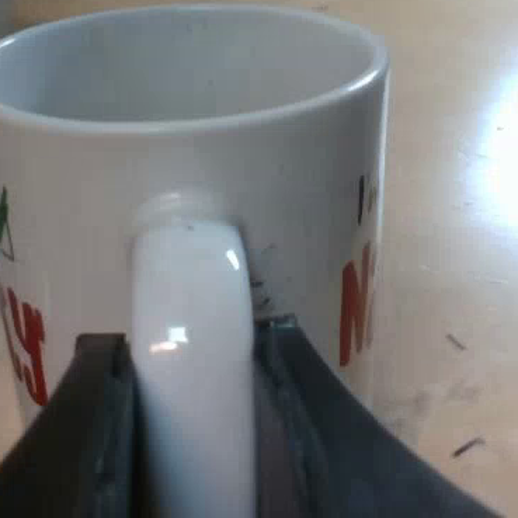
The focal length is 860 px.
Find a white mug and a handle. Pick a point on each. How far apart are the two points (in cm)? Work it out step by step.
White mug: at (178, 159), depth ≈ 12.8 cm
Handle: at (191, 339), depth ≈ 10.5 cm
Offset across the image ≈ 2.3 cm
Depth offset = 12.8 - 10.5 = 2.3 cm
Distance = sqrt(offset across the image^2 + depth offset^2) = sqrt(2.3^2 + 2.3^2) = 3.3 cm
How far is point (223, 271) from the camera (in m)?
0.113
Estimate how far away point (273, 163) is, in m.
0.133
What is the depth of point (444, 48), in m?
0.401
